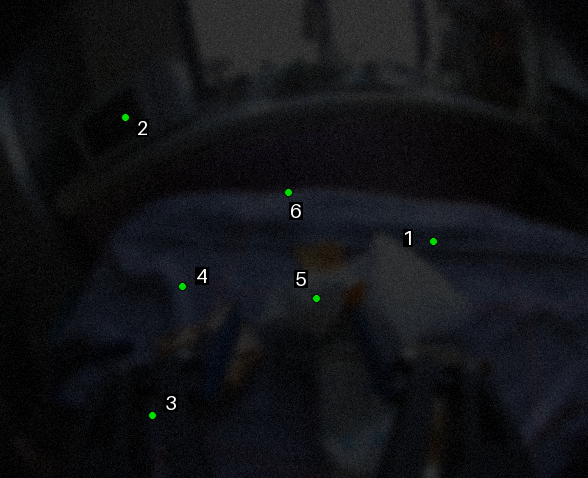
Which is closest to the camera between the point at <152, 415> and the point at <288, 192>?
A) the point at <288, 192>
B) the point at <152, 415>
B)

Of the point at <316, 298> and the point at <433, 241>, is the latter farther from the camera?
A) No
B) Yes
B)

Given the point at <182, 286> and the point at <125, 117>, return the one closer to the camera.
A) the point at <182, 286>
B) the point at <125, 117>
A)

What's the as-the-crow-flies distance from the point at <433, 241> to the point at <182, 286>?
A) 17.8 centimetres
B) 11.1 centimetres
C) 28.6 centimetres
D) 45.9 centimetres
C)

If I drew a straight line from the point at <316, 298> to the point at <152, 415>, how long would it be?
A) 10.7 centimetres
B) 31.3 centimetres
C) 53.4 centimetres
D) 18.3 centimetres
D)

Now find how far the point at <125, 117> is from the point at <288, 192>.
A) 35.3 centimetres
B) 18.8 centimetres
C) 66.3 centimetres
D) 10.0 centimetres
C)

